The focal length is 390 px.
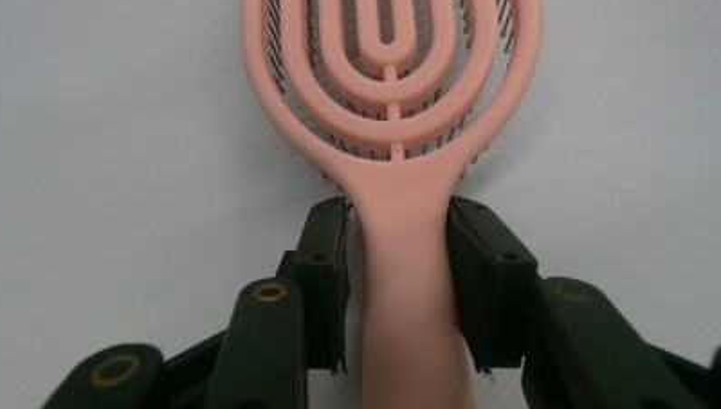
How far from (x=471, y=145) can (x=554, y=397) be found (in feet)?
0.163

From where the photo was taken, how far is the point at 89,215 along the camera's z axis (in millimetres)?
117

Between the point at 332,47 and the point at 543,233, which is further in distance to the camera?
the point at 543,233

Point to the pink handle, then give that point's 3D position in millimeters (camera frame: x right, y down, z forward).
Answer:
[406, 298], at (9, 19, 80)

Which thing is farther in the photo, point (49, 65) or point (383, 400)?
point (49, 65)

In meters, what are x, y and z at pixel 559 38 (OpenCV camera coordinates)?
(0.069, -0.058, 0.136)

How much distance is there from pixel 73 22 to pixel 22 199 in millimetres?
66

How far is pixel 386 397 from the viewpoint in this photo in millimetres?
77

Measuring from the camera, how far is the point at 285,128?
8.6 cm

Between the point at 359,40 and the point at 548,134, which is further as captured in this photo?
the point at 548,134

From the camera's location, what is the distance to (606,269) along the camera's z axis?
0.373 feet

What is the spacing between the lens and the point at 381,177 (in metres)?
0.084

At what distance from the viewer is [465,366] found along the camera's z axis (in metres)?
0.078

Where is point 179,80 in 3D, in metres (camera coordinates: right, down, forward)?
(-0.061, -0.042, 0.131)

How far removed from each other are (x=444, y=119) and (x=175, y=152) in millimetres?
86

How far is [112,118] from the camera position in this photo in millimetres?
127

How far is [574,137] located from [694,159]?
0.124 feet

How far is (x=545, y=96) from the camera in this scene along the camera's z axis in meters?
0.130
